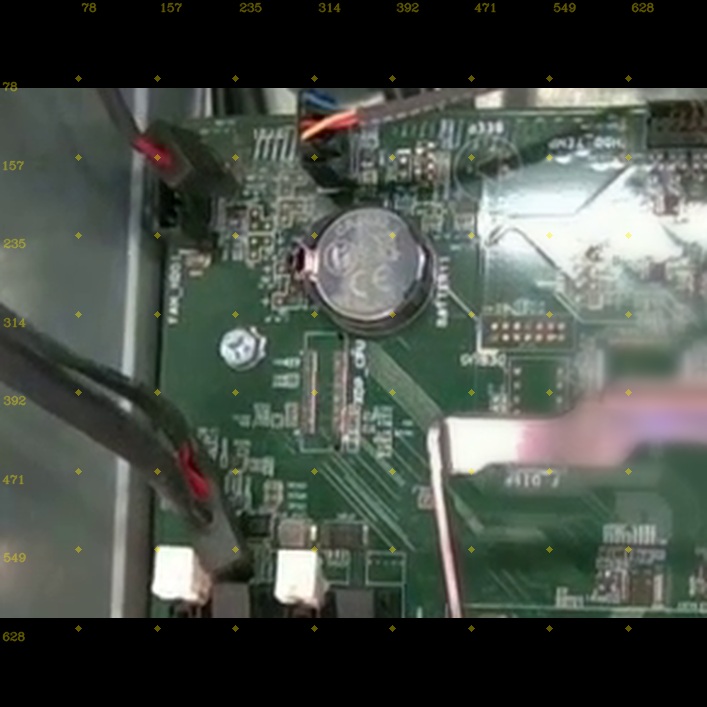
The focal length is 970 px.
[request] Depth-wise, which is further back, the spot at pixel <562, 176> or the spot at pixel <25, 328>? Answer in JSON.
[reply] {"estimate": "spot at pixel <562, 176>"}
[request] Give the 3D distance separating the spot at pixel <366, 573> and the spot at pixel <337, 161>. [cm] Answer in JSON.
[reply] {"estimate_cm": 7.4}
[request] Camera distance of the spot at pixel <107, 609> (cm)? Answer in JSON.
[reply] {"estimate_cm": 17.2}
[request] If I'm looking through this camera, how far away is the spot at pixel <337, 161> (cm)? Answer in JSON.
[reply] {"estimate_cm": 18.0}
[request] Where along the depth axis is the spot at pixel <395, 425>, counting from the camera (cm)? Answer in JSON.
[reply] {"estimate_cm": 17.3}
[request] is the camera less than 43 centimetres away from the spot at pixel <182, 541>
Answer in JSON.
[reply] {"estimate": true}
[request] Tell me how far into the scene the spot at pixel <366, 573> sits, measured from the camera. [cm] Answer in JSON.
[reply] {"estimate_cm": 17.0}
